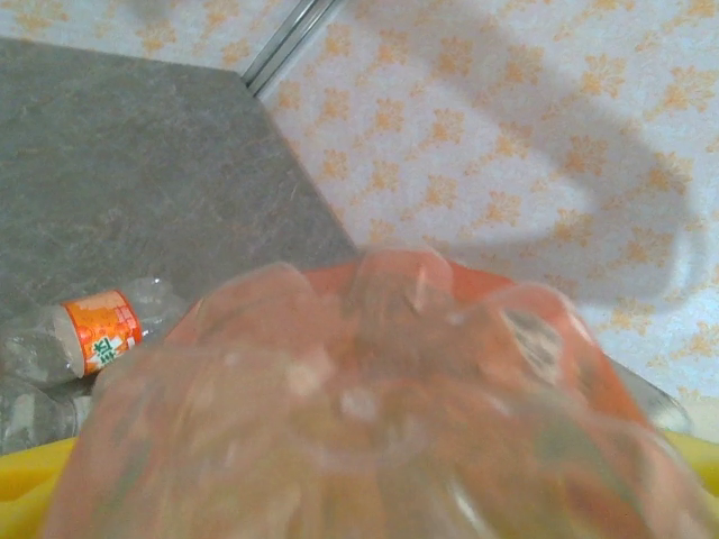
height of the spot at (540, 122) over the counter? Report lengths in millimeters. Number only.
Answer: 321
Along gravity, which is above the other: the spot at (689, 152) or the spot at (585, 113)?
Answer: spot at (689, 152)
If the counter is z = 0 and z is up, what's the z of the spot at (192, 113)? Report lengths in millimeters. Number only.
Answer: 0
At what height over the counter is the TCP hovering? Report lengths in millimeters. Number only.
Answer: 307
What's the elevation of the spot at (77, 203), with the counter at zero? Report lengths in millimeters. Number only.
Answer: 0
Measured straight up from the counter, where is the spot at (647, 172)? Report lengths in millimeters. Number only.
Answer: 386
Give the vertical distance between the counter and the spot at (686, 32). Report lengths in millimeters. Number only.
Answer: 487
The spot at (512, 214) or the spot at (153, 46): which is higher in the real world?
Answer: spot at (512, 214)
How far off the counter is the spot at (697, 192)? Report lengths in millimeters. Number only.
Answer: 416
